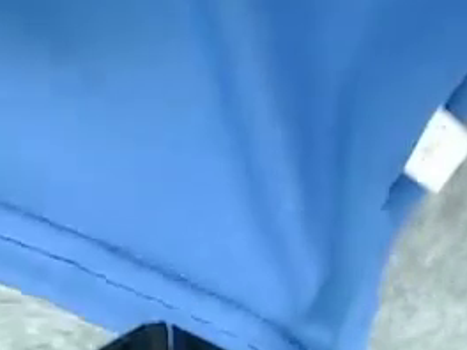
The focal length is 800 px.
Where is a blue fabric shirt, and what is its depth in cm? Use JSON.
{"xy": [110, 50], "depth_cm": 16.8}
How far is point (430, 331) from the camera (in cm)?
20.3
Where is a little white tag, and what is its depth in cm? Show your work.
Pixel: (444, 144)
Endpoints: (415, 181), (460, 122)
Span in pixels = sqrt((460 - 415)**2 + (181 - 122)**2) = 74 px
True span ~ 1.6 cm
Distance = focal length * true span / span in pixels = 800 * 1.6 / 74 = 17.3 cm
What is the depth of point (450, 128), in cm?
17.8
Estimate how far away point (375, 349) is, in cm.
20.5
